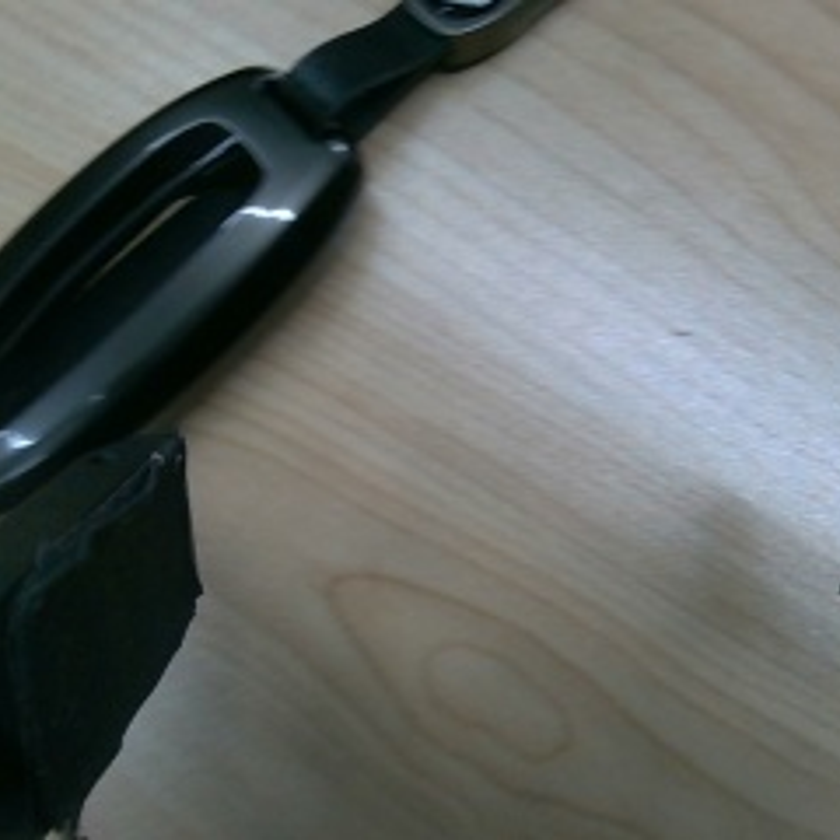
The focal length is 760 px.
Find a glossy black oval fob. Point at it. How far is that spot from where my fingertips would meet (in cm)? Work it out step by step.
Where the fingertips would meet: at (514, 463), depth ≈ 11.2 cm
Glossy black oval fob: at (169, 243), depth ≈ 12.0 cm
Ahead = object depth - fingertip depth = 12.0 - 11.2 = 0.8 cm
Right of the fingertips ≈ -5.4 cm
Down from the fingertips ≈ -3.4 cm
Total distance = sqrt(ahead^2 + right^2 + down^2) = sqrt(0.8^2 + (-5.4)^2 + (-3.4)^2) = 6.4 cm
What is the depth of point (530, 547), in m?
0.126
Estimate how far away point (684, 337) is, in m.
0.128
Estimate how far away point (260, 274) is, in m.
0.119
